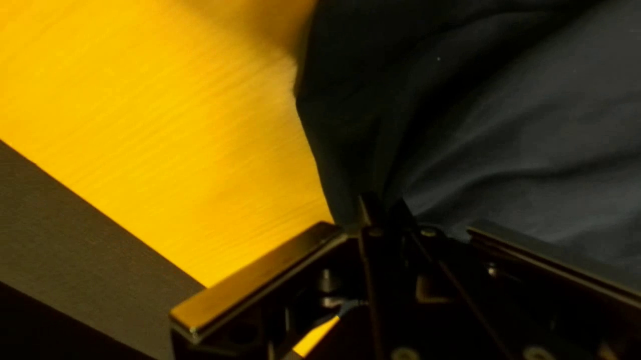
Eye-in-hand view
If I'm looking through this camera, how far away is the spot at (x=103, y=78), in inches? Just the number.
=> 8.0
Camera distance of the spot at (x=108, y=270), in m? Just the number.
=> 1.454
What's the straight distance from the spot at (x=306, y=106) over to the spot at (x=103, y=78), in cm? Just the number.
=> 11.3
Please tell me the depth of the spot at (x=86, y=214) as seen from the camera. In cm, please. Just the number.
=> 127.8
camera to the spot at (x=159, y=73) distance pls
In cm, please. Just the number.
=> 20.4
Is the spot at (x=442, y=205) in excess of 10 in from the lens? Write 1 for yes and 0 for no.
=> 0
